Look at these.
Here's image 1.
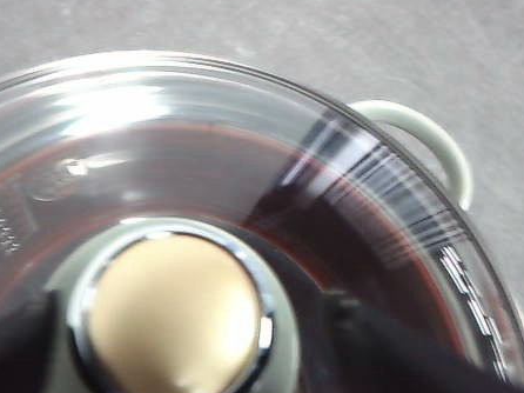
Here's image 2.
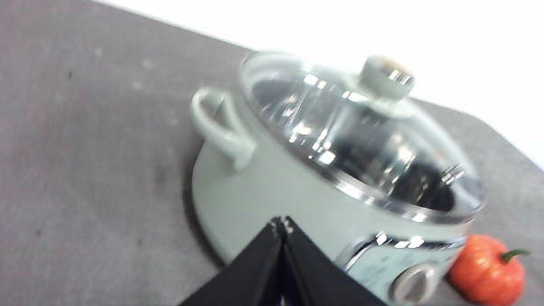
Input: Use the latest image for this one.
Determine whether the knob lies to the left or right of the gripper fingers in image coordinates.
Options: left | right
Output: right
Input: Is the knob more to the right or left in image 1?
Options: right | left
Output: left
